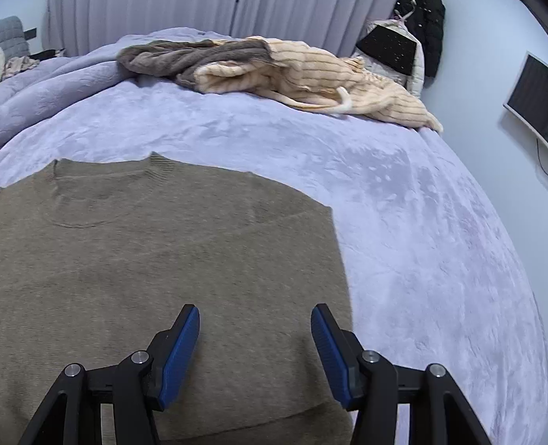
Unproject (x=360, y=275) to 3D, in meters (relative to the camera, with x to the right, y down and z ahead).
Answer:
(0.078, 0.046, 0.203)

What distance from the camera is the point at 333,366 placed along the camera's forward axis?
0.078m

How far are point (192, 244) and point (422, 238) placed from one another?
0.842 feet

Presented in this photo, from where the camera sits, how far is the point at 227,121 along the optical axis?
296 millimetres

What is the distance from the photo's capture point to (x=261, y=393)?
118 mm

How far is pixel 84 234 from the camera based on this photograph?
0.535ft

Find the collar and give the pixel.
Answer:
[111,169]

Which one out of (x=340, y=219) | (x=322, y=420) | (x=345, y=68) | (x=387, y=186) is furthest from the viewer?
(x=345, y=68)

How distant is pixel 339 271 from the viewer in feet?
0.607

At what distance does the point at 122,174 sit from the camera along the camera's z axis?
8.39 inches

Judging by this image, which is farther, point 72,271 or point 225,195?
point 225,195

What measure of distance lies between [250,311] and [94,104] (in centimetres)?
45.6

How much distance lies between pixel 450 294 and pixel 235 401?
0.245 metres

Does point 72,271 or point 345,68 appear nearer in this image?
point 72,271

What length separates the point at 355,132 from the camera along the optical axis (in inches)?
15.11

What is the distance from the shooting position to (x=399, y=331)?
0.174m

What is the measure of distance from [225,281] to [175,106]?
11.96 inches

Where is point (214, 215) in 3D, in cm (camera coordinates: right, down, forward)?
(-5.0, -0.7, 20.0)
